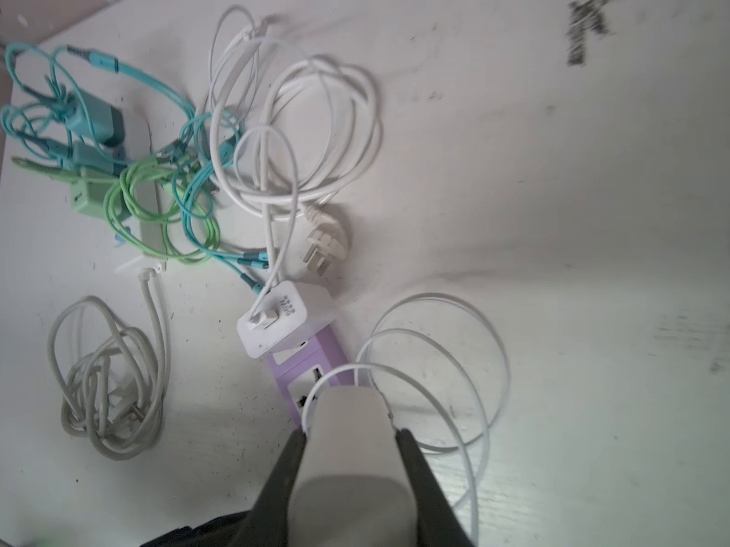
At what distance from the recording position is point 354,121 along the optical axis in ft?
0.91

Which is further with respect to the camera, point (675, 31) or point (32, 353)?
point (32, 353)

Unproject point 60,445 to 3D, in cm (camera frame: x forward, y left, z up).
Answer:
(37.0, 38.1, -20.1)

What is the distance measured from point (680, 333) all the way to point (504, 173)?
139mm

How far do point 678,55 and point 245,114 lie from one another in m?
0.35

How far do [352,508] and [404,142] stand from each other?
248mm

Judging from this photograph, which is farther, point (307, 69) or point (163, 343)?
point (163, 343)

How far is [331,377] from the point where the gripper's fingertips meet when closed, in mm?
141

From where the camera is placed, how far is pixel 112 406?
31.2 cm

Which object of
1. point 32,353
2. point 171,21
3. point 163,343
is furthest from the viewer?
point 32,353

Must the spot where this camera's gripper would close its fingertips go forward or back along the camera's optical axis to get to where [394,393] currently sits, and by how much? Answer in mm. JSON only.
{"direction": "forward", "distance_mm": 148}

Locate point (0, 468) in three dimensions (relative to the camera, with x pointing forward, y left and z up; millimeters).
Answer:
(408, 507, -254)

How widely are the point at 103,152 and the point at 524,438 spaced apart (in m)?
0.45

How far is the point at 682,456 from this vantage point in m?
0.19

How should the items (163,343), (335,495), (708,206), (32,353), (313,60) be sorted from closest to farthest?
(335,495)
(708,206)
(313,60)
(163,343)
(32,353)

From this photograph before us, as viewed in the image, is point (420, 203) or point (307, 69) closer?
point (420, 203)

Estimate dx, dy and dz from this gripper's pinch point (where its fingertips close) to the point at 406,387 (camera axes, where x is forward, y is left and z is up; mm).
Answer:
(145, -37, -33)

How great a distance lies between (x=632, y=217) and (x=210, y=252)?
1.111 feet

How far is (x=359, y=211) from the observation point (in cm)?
26.8

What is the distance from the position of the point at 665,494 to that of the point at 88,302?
0.56m

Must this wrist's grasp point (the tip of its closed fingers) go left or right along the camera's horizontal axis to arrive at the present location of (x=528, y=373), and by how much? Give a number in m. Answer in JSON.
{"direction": "right", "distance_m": 0.116}

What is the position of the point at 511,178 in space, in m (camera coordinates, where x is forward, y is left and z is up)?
(0.231, -0.107, 0.066)

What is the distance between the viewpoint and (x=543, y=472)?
20.8 centimetres

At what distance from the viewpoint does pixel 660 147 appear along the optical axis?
0.20 metres

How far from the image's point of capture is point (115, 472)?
0.34 metres

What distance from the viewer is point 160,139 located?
1.192 feet

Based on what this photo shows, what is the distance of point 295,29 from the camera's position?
31.1 centimetres
